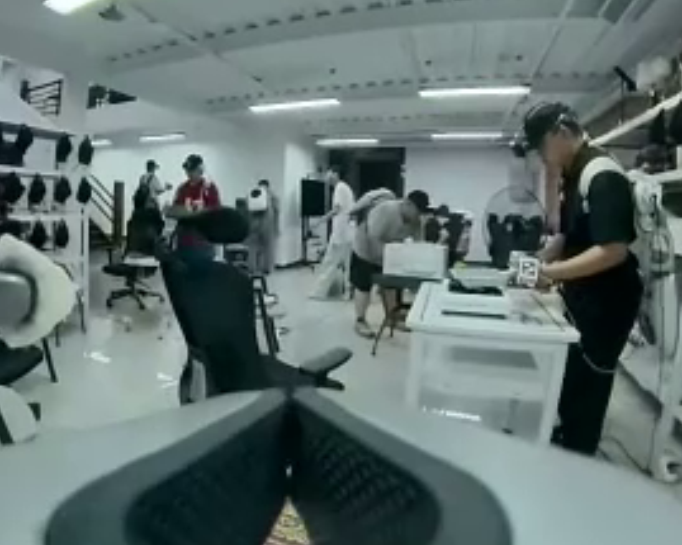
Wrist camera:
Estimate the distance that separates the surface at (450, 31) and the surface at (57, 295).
397 cm.
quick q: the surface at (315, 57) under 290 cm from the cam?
No.
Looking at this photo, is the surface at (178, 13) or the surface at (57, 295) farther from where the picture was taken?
The surface at (178, 13).
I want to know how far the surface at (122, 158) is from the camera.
473 cm.
